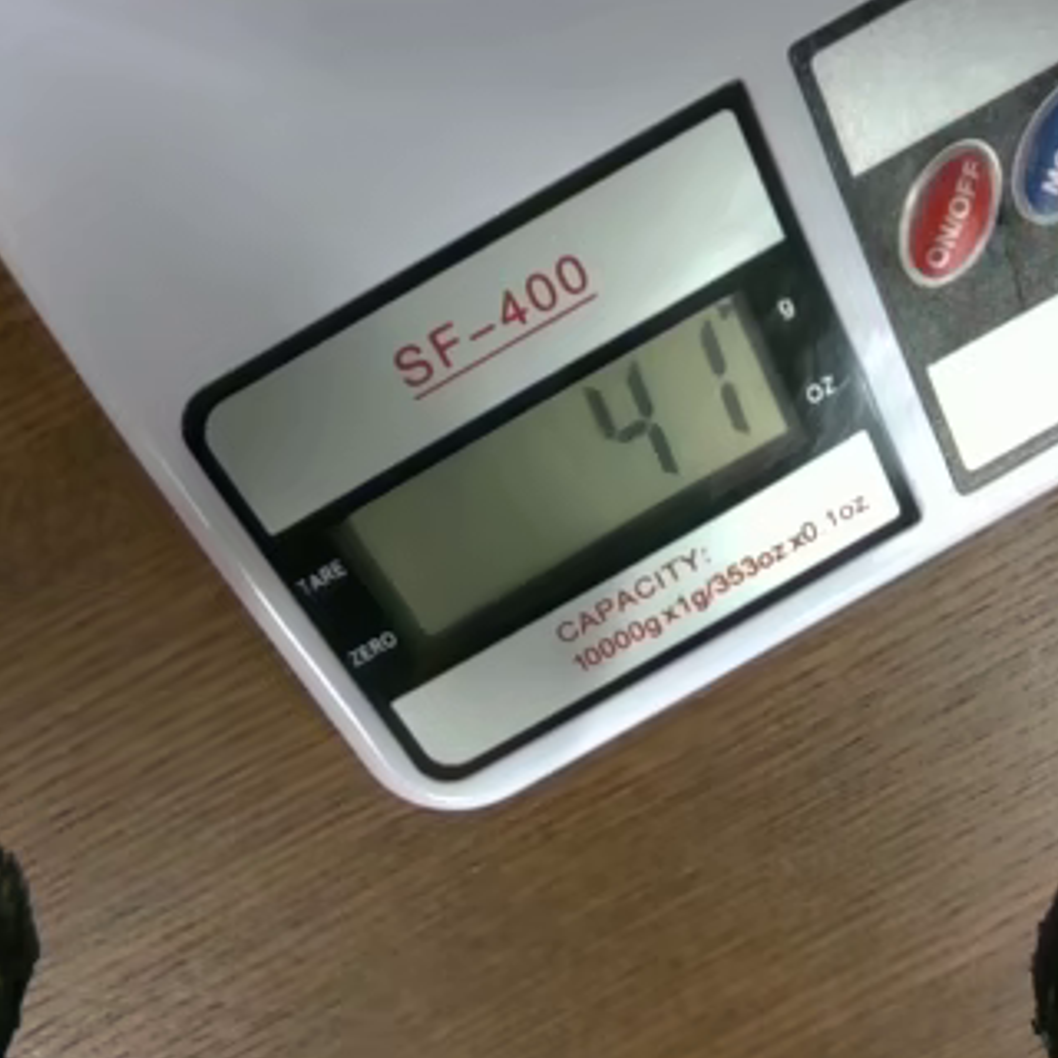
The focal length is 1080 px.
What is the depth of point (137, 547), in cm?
13.7
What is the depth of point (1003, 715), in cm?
15.7
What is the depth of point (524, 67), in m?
0.106
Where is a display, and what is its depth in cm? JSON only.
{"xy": [672, 411], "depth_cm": 12.1}
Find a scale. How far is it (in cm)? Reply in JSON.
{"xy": [606, 282], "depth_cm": 11.4}
